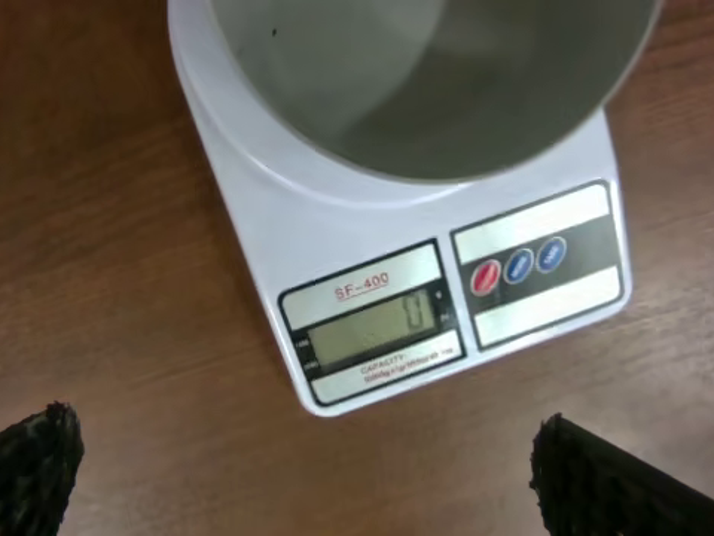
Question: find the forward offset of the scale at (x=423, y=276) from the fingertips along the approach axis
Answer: About 10.5 cm along the axis.

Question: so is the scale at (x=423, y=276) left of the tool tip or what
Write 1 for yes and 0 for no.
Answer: 0

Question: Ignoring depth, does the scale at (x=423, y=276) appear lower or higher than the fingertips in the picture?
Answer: The scale at (x=423, y=276) is higher in the picture.

